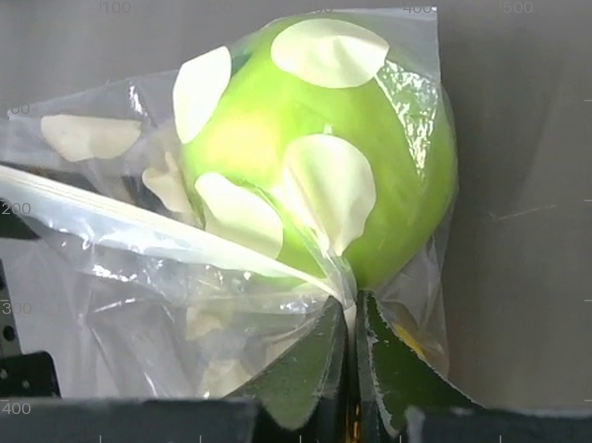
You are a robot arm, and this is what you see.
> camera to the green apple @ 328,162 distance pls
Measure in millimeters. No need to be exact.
125 millimetres
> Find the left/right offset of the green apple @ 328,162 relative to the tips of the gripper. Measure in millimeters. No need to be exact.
6 millimetres to the left
